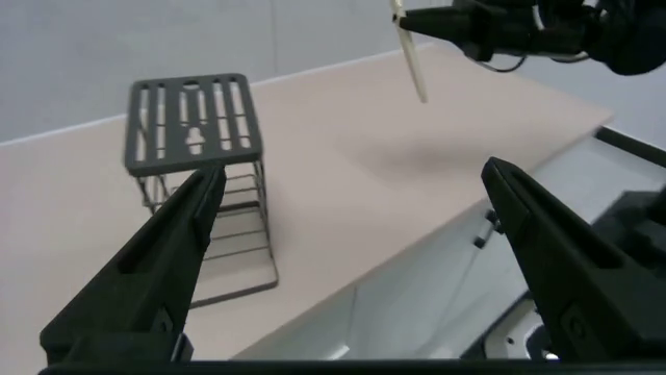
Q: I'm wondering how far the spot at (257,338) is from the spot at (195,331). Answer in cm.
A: 6.6 centimeters
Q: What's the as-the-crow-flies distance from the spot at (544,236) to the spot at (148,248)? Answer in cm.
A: 10.7 centimeters
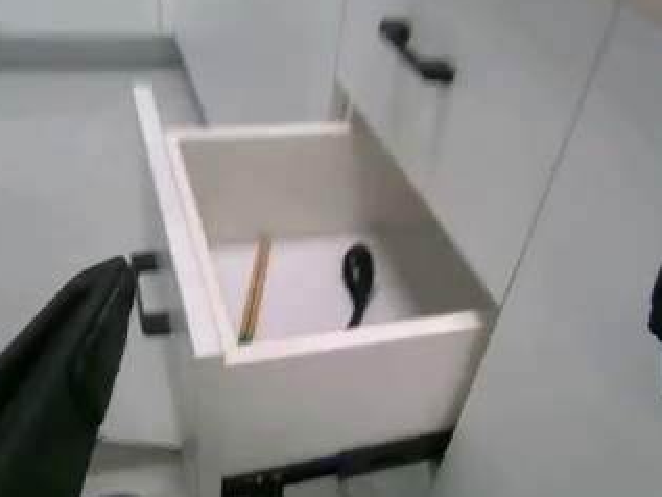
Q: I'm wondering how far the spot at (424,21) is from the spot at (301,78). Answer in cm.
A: 37.8 centimeters
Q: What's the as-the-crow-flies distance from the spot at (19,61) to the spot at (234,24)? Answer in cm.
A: 83.3 centimeters
